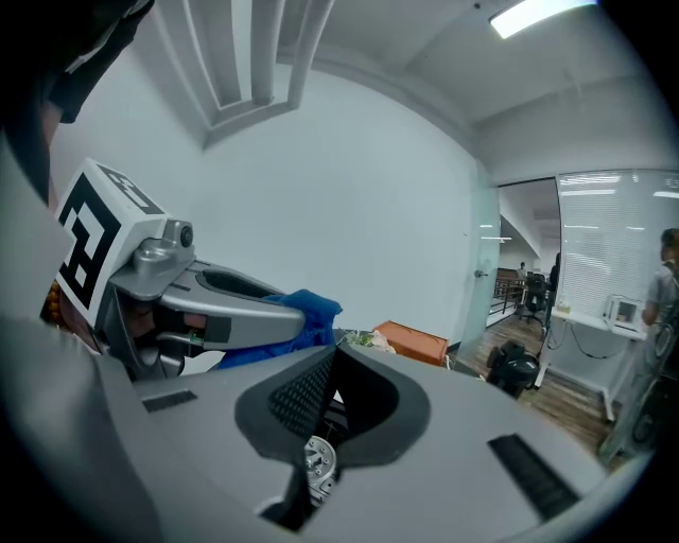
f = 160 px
Point (424, 186) is at a depth of 119 centimeters.
The distance from the camera to point (418, 205) is 118 centimeters.
From the lens, point (402, 185) is about 110 centimeters away.
From the lens, point (418, 140) is about 115 centimeters away.
Along the viewing axis, point (446, 319) lies beyond point (255, 139) by 76 centimeters.
In camera coordinates, point (446, 247) has a depth of 135 centimeters.
Between point (402, 185) and point (424, 186), the distance is 28 centimeters.
